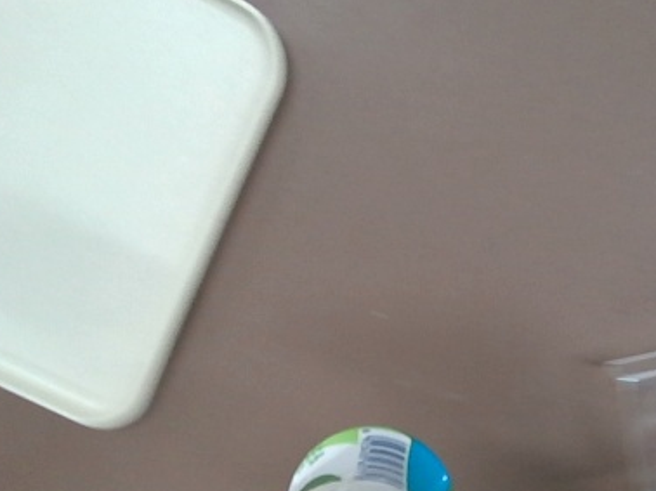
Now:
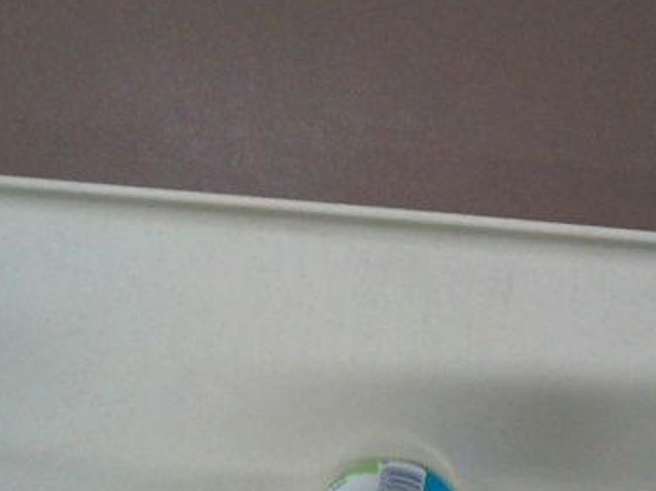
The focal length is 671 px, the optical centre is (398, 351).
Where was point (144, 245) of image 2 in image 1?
out of view
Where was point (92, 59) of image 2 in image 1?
out of view
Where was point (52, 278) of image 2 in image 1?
out of view
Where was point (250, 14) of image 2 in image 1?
out of view
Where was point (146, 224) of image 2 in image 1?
out of view
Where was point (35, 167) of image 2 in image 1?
out of view
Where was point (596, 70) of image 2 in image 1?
out of view
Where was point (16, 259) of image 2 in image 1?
out of view
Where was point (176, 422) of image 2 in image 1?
out of view
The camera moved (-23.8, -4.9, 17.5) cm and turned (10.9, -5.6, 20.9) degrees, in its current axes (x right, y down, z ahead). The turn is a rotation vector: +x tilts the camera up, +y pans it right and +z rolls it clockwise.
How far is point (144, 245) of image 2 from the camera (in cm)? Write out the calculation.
In image 1: out of view, so can't triangulate
Depth by eye ≈ 22.5 cm
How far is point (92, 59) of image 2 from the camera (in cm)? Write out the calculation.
In image 1: out of view, so can't triangulate
Depth by eye ≈ 22.0 cm
